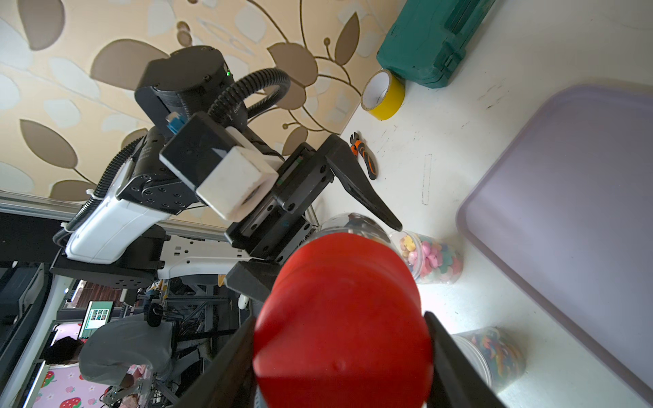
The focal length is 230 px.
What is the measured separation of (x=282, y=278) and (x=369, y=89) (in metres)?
0.522

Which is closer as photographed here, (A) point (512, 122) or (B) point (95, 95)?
(A) point (512, 122)

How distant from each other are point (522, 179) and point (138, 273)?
574 mm

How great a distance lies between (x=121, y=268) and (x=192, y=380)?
352.9cm

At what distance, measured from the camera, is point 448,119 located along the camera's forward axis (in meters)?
0.402

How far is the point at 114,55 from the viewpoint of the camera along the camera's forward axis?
0.460 m

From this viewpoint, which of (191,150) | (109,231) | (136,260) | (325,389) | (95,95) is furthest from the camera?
(95,95)

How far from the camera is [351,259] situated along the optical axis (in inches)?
3.30

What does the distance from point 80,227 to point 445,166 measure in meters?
0.516

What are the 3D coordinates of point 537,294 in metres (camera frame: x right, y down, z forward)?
(0.237, 0.102, 0.264)

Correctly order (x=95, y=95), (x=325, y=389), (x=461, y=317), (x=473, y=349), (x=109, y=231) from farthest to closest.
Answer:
(x=95, y=95) → (x=461, y=317) → (x=109, y=231) → (x=473, y=349) → (x=325, y=389)

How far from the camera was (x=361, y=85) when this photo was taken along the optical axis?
2.181 feet

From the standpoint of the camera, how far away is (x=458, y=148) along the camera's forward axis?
1.238 ft

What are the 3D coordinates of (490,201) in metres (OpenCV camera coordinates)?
(0.224, 0.002, 0.322)

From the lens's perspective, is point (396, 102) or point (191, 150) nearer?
point (191, 150)

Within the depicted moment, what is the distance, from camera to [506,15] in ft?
1.185

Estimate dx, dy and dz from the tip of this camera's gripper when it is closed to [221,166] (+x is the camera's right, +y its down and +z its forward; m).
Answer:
(-0.058, -0.067, 0.023)

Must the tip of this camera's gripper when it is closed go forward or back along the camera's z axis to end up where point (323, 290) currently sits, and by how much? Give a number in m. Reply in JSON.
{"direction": "back", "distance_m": 0.017}

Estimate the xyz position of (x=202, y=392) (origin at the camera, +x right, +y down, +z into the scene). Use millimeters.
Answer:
(-35, 49, 62)

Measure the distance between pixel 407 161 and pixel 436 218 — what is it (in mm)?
126

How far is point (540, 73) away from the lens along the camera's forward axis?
310 millimetres

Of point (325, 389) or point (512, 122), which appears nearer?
point (325, 389)

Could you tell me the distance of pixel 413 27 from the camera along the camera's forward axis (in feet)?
1.449

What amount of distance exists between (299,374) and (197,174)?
3.89 inches

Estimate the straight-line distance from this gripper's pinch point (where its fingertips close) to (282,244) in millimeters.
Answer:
141

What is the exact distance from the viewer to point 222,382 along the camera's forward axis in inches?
2.61

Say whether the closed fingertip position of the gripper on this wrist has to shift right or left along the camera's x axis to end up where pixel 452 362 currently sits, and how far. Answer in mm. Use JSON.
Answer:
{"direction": "right", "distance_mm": 36}
